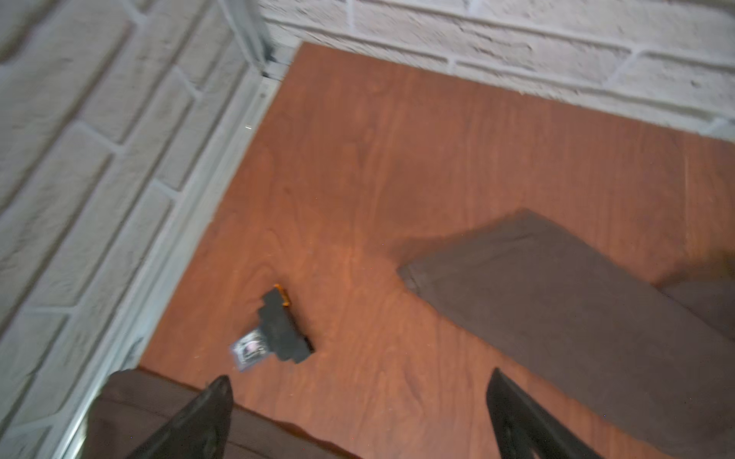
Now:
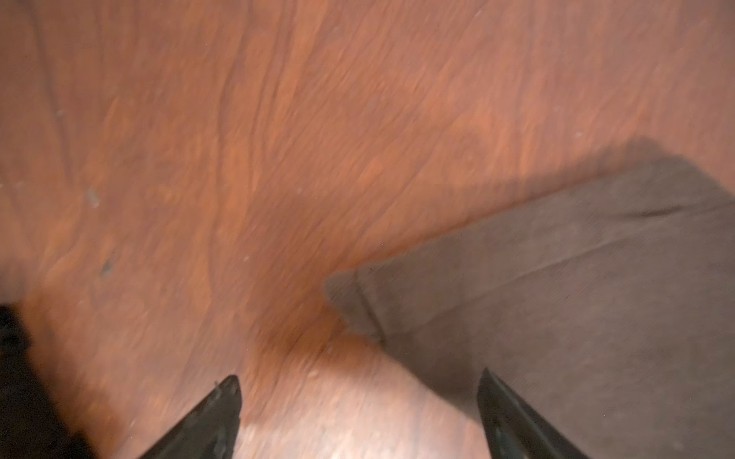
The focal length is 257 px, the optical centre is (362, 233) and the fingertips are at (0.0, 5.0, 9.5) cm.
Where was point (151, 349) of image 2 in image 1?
[331, 304]
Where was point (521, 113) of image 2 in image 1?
[466, 204]
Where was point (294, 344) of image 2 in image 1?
[383, 299]
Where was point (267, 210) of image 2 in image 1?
[370, 250]
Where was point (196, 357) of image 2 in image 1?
[347, 306]
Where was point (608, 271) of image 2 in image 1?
[510, 261]
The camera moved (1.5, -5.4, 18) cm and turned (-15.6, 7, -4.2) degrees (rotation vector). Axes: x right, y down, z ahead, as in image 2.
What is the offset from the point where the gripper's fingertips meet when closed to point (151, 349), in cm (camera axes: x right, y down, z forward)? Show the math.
Same point in image 1: (331, 304)
Lens distortion: small
With the camera's turn undone = (331, 304) rotated by (15.6, -7, 4.2) degrees = (297, 230)
Parallax in x = 297 - 151 = 146 px
Pixels from centre = 297 - 362 = -65 px
Depth = (focal length × move right - pixels from centre × move ahead) / parallax = (257 × 1.5 - (-65) × 18) / 146 = (385.5 - (-1170)) / 146 = 1555.5 / 146 = 10.7 cm
Right of the camera ≈ -8.8 cm
Down from the camera ≈ 4.5 cm
Offset = (right, down, depth) - fingertips = (-8.8, 4.5, 10.7) - (0.0, 5.0, 9.5) = (-8.8, -0.5, 1.2) cm
Would closing now pinch that exact spot? no
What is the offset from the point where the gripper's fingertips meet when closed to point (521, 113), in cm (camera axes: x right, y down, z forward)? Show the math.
Same point in image 1: (466, 204)
Lens distortion: small
With the camera's turn undone = (466, 204) rotated by (15.6, -7, 4.2) degrees = (441, 139)
Parallax in x = 441 - 521 = -80 px
Pixels from centre = 441 - 362 = 79 px
Depth = (focal length × move right - pixels from centre × move ahead) / parallax = (257 × 1.5 - 79 × 18) / (-80) = (385.5 - 1422) / (-80) = -1036.5 / (-80) = 13.0 cm
Right of the camera ≈ 8.1 cm
Down from the camera ≈ -5.7 cm
Offset = (right, down, depth) - fingertips = (8.1, -5.7, 13.0) - (0.0, 5.0, 9.5) = (8.1, -10.7, 3.5) cm
Would closing now pinch that exact spot? no
